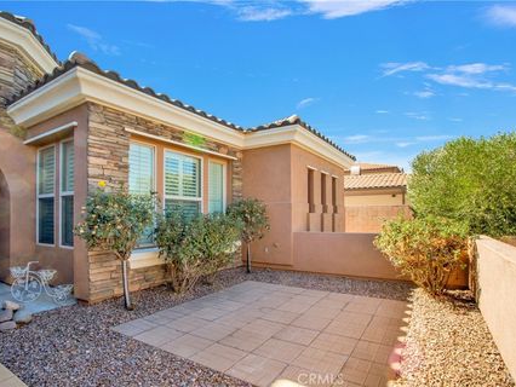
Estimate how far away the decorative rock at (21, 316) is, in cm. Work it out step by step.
Edges: (12, 317), (32, 317)
True span ~ 31.8 cm
Apparent span = 32 - 12 = 20 px
Focal length ~ 290 px
Depth = focal length * true span / apparent span = 290 * 31.8 / 20 = 461.1 cm
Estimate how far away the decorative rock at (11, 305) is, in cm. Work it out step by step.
Edges: (2, 303), (20, 307)
True span ~ 30.6 cm
Apparent span = sqrt((20 - 2)**2 + (307 - 303)**2) = 18 px
Depth = focal length * true span / apparent span = 290 * 30.6 / 18 = 493.0 cm
